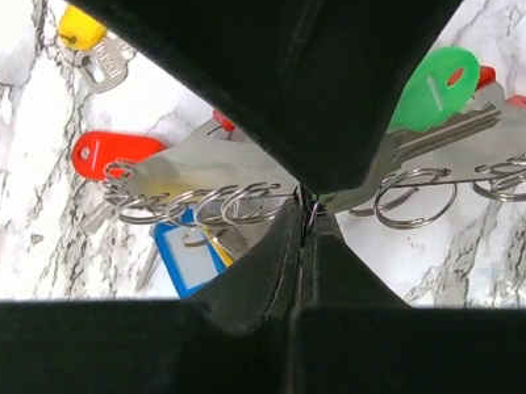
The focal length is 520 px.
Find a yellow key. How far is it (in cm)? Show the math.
Pixel: (80, 30)
Endpoints: (60, 19), (96, 43)
Span in pixels = √((96 - 60)² + (43 - 19)²) = 43 px
Physical span ≈ 2.0 cm
Depth = focal length × physical span / span in pixels = 520 × 2.0 / 43 = 24.2 cm
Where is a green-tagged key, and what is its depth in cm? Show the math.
Pixel: (439, 88)
Endpoints: (411, 130), (465, 49)
Span in pixels = √((465 - 411)² + (130 - 49)²) = 97 px
Physical span ≈ 2.4 cm
Depth = focal length × physical span / span in pixels = 520 × 2.4 / 97 = 12.9 cm
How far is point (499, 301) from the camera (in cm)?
21.5
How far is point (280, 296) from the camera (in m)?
0.082
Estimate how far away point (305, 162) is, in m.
0.095
